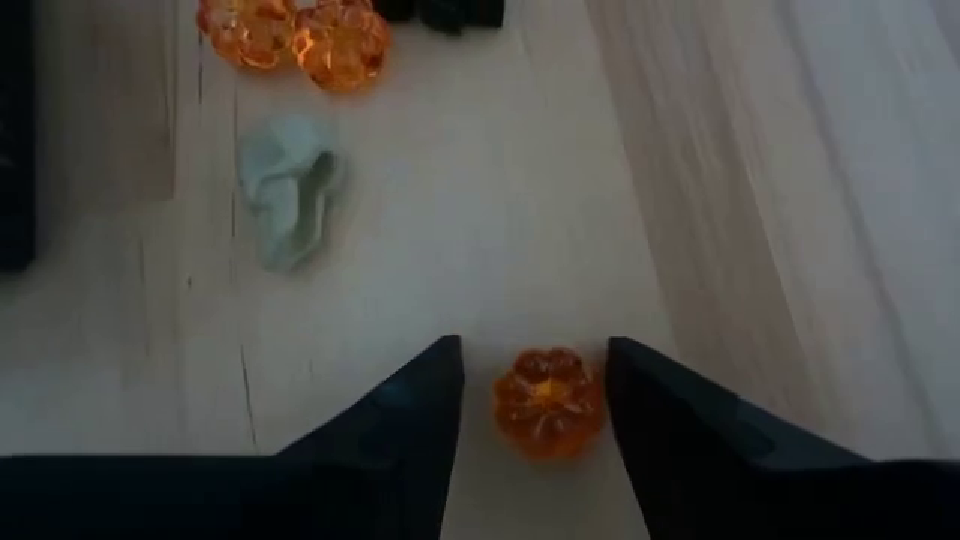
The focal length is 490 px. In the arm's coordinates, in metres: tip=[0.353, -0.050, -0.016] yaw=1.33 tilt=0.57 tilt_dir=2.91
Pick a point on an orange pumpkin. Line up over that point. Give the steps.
Orange pumpkin: at (548, 398)
Spot straight below the gripper: (532, 355)
Error right in the image ≈ 0.001 m
Error up in the image ≈ -0.009 m
Image right, in the arm's axes = (cos(yaw), sin(yaw)) = (cos(1.33), sin(1.33)) = (0.238, 0.971)
Image up, in the arm's axes = (-sin(yaw), cos(yaw)) = (-0.971, 0.238)
Move = error right * image right + error up * image up = 0.001 * (0.238, 0.971) + (-0.009) * (-0.971, 0.238) = (0.009, -0.001) m
New position = tip + move = (0.353, -0.050) + (0.009, -0.001) = (0.362, -0.051) m
Length of the move = sqrt(0.009^2 + (-0.001)^2) = 0.009 m
Lined up before the move (within 0.02 m)? 0.009 < 0.02, so yes
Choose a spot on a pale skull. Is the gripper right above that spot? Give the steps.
Pale skull: at (288, 189)
Spot straight below the gripper: (532, 355)
Error right in the image ≈ -0.052 m
Error up in the image ≈ 0.033 m
Image right, in the arm's axes = (cos(yaw), sin(yaw)) = (cos(1.33), sin(1.33)) = (0.238, 0.971)
Image up, in the arm's axes = (-sin(yaw), cos(yaw)) = (-0.971, 0.238)
Move = error right * image right + error up * image up = -0.052 * (0.238, 0.971) + 0.033 * (-0.971, 0.238) = (-0.044, -0.043) m
New position = tip + move = (0.353, -0.050) + (-0.044, -0.043) = (0.309, -0.093) m
Length of the move = sqrt((-0.044)^2 + (-0.043)^2) = 0.062 m
Lined up (within 0.02 m)? 0.062 >= 0.02, so no
